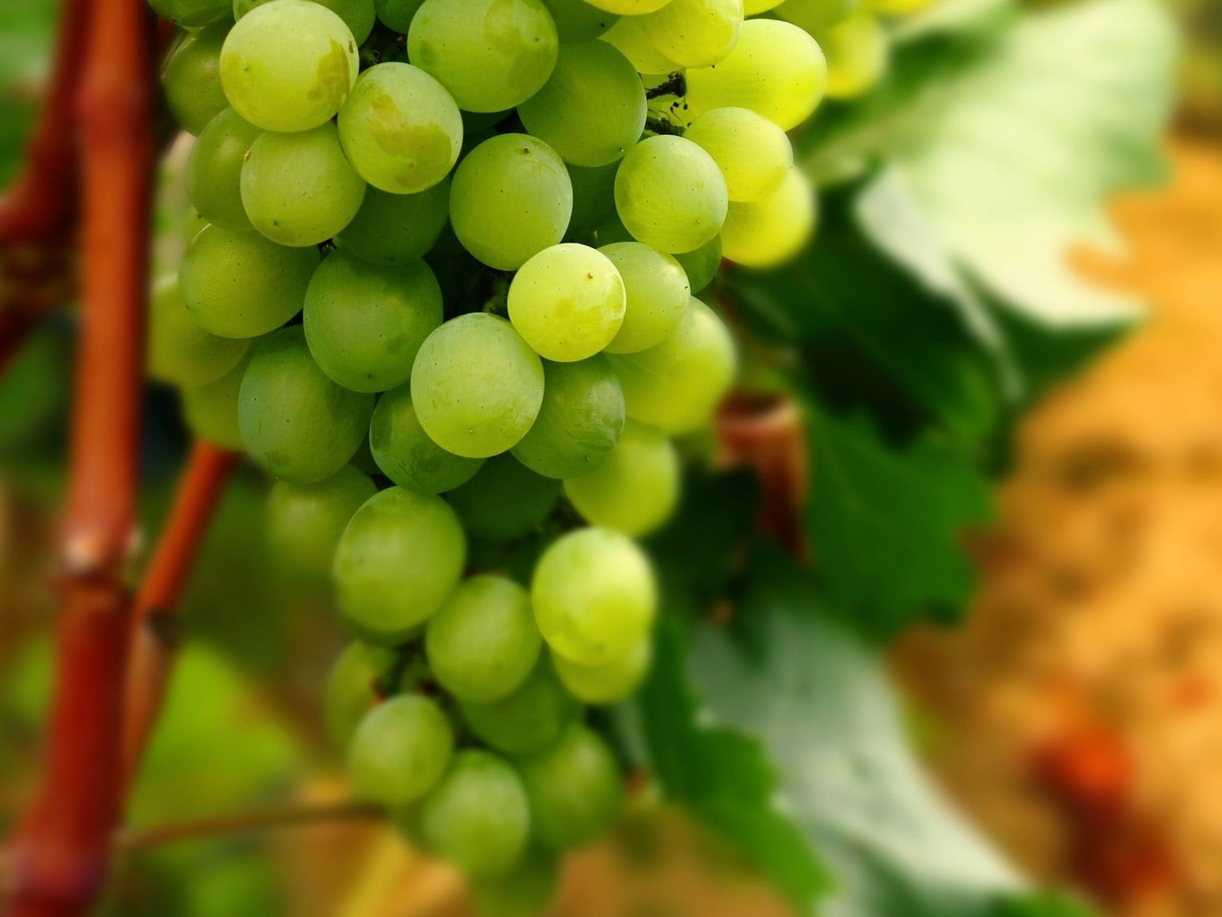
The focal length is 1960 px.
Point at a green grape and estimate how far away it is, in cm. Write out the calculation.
Location: (298, 411)
Edges: (261, 340), (331, 474)
Span in pixels = sqrt((331 - 261)^2 + (474 - 340)^2) = 151 px
Real span: about 1.7 cm
Distance = focal length * real span / span in pixels = 1960 * 1.7 / 151 = 22.1 cm
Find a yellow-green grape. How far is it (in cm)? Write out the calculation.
Location: (763, 75)
Edges: (685, 88), (827, 64)
Span in pixels = sqrt((827 - 685)^2 + (88 - 64)^2) = 144 px
Real span: about 1.7 cm
Distance = focal length * real span / span in pixels = 1960 * 1.7 / 144 = 23.1 cm
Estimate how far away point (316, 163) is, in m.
0.21
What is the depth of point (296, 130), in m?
0.21
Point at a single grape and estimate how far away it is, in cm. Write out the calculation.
Location: (398, 560)
Edges: (357, 622), (438, 499)
Span in pixels = sqrt((438 - 357)^2 + (622 - 499)^2) = 147 px
Real span: about 1.8 cm
Distance = focal length * real span / span in pixels = 1960 * 1.8 / 147 = 24.0 cm
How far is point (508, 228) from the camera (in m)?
0.21
